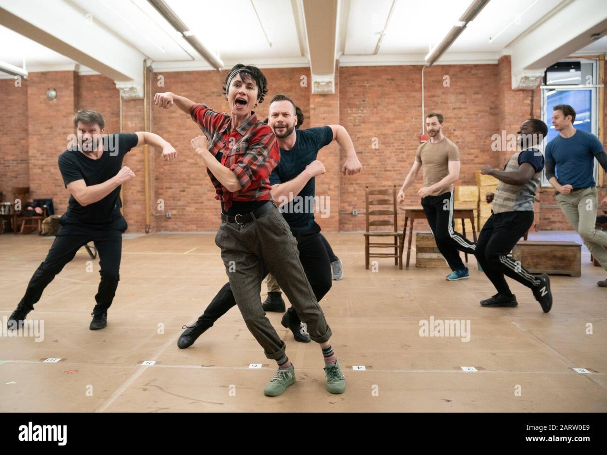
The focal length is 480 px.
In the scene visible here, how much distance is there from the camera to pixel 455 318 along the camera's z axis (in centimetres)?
396

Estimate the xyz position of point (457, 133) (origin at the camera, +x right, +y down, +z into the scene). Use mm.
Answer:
(3822, -2330, 12002)

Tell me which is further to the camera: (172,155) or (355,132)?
(355,132)

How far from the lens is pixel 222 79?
1236cm

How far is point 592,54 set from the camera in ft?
38.3

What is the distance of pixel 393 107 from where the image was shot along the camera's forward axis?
12083 mm

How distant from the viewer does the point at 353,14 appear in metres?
9.21

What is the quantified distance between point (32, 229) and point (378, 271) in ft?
33.6

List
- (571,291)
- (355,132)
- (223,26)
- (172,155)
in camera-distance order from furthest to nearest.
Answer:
(355,132) → (223,26) → (571,291) → (172,155)

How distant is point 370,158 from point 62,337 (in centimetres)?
970

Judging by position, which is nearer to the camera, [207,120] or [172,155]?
[207,120]

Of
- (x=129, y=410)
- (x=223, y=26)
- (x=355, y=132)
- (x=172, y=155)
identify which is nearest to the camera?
(x=129, y=410)

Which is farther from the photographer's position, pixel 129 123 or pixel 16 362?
pixel 129 123

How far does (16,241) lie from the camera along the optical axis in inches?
413

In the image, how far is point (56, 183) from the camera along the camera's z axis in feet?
41.1

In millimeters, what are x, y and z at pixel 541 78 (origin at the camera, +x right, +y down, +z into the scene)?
(5690, -3557, 11578)

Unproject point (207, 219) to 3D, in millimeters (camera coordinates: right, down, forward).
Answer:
(-2503, -217, 12613)

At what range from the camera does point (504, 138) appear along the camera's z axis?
11.6 meters

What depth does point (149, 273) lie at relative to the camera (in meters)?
6.34

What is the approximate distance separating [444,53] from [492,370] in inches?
413

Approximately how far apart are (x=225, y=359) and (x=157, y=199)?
33.8 feet

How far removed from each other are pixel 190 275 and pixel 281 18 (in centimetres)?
574

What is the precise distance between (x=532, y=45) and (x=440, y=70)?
2.24 meters
